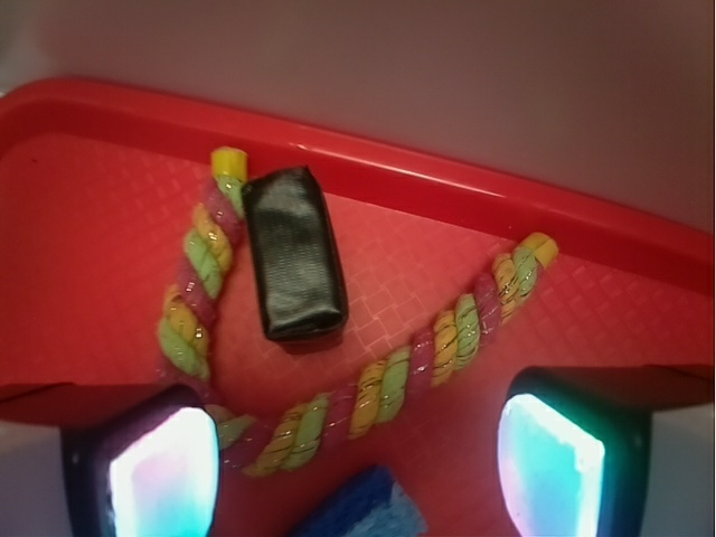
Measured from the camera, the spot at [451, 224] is 17 cm away.
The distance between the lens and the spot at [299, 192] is 14 cm.
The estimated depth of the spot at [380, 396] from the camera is 14 cm.
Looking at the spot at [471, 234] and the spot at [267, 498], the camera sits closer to the spot at [267, 498].
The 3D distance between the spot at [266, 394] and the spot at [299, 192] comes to 8 cm.
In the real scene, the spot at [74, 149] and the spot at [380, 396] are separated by 19 cm, point to point.
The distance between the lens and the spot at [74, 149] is 18 cm.
